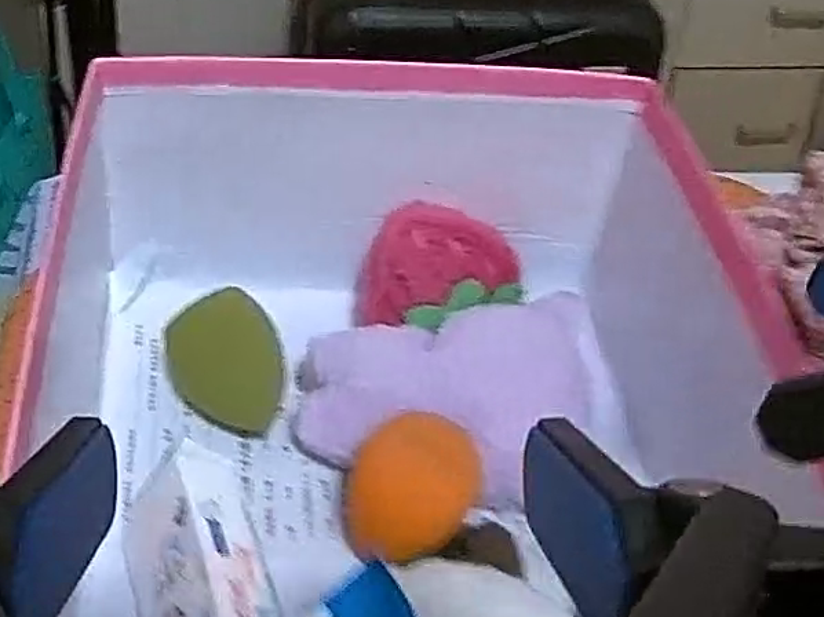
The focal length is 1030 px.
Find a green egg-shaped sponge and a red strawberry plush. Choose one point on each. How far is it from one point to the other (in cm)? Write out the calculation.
Green egg-shaped sponge: at (226, 362), depth ≈ 35.0 cm
Red strawberry plush: at (437, 252), depth ≈ 37.3 cm
Difference across the image ≈ 8.4 cm
Depth difference = 37.3 − 35.0 = 2.3 cm
Straight-line distance = √(difference across the image² + depth difference²) = √(8.4² + 2.3²) = 8.7 cm
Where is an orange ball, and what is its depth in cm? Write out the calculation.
Position in the image: (416, 482)
Opposite edges: (343, 488), (482, 488)
Size in the image = 482 − 343 = 139 px
Real size ≈ 4.2 cm
Depth = focal length × real size ÷ size in the image = 1030 × 4.2 ÷ 139 = 31.1 cm
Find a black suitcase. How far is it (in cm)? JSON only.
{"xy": [478, 11], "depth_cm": 92.3}
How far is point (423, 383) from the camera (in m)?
0.34
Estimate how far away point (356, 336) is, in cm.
35.9
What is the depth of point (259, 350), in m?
0.35
